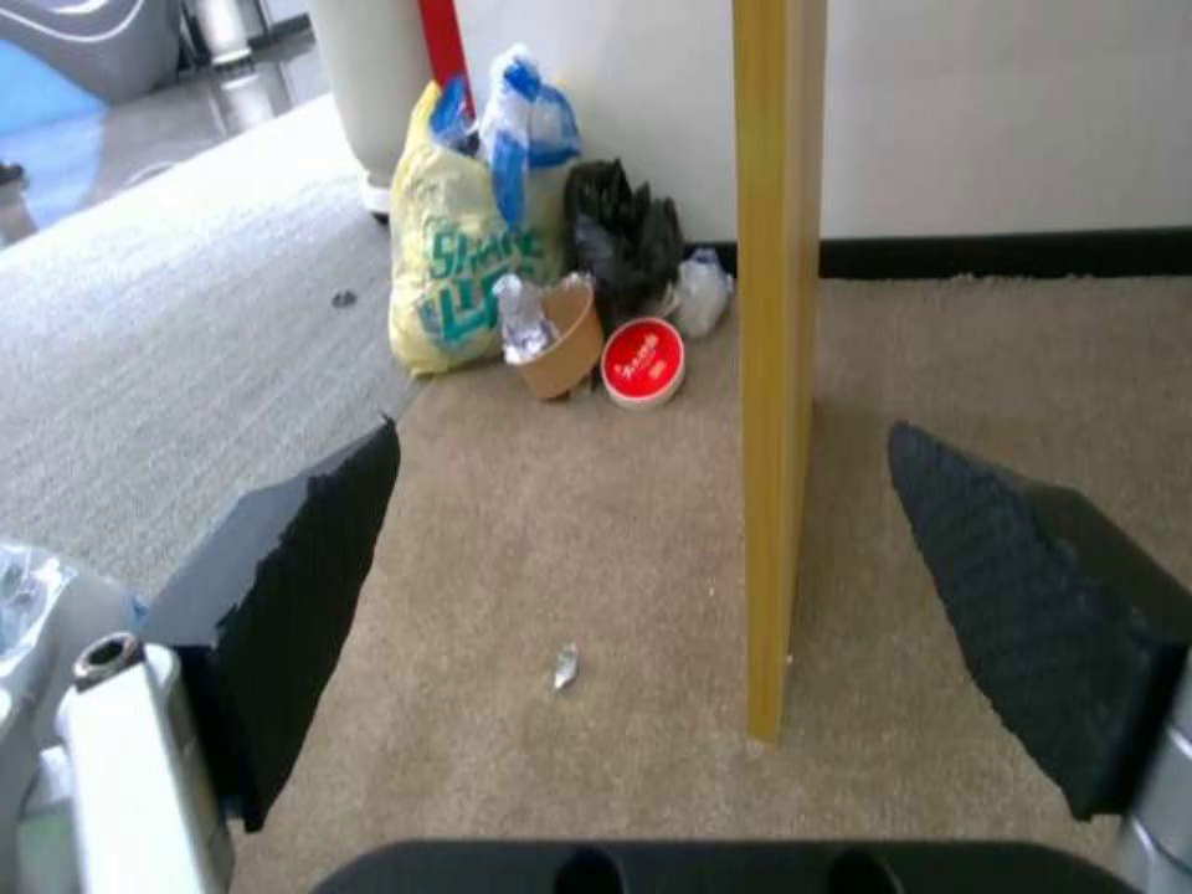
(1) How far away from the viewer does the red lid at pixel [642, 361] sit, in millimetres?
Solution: 835 millimetres.
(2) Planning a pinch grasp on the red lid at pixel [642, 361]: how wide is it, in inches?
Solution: 4.6 inches wide.
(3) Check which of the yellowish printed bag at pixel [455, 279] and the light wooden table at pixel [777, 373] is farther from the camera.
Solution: The yellowish printed bag is deeper.
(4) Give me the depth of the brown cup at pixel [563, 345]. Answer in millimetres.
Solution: The brown cup at pixel [563, 345] sits about 820 millimetres away.
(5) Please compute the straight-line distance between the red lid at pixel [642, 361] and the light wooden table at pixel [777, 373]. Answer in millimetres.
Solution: 496 millimetres or so.
